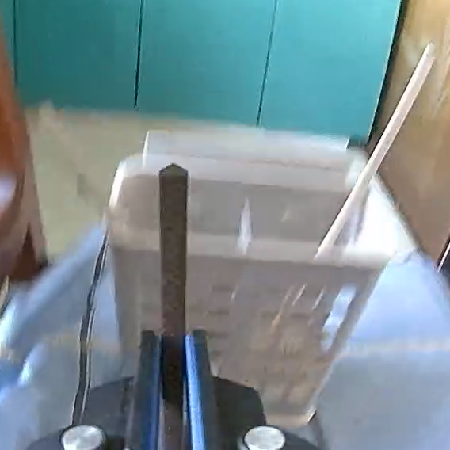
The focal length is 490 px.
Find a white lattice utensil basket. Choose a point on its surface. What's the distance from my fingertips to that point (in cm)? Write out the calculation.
Where the fingertips would meet: at (168, 353), depth ≈ 13.1 cm
White lattice utensil basket: at (276, 310), depth ≈ 25.4 cm
Ahead = object depth − fingertip depth = 25.4 − 13.1 = 12.3 cm
Right of the fingertips ≈ 5.8 cm
Down from the fingertips ≈ 1.0 cm
Distance = √(ahead² + right² + down²) = √(12.3² + 5.8² + 1.0²) = 13.6 cm
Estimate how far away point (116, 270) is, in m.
0.245
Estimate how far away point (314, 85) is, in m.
1.550
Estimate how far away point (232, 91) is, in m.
1.579
